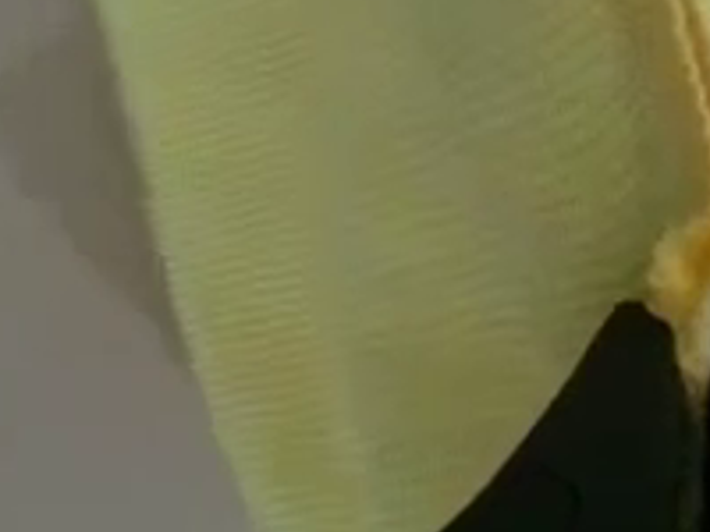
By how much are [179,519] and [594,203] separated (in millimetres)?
131

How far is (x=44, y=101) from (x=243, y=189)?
45 mm

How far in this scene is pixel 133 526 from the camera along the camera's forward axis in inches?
8.55

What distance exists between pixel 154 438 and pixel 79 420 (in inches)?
0.50

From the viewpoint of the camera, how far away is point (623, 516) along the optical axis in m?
0.064

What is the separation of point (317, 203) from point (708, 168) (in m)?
0.077

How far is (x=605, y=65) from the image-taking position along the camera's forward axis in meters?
0.106

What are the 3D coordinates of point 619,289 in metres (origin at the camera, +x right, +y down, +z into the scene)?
(0.025, 0.002, 0.109)

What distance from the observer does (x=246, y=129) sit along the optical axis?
0.588 feet

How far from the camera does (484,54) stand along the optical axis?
0.114 meters

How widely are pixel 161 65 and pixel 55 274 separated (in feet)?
0.142

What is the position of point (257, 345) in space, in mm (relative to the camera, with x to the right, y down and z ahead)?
(-14, 12, 181)

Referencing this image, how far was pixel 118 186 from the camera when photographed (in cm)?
20.8

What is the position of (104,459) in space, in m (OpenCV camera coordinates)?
(-0.042, 0.033, 0.215)

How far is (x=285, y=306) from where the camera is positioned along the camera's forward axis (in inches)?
6.95

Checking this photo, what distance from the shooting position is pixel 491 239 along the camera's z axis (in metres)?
0.119

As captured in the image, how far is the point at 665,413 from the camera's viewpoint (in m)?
0.076

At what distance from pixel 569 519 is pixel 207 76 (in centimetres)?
13.1
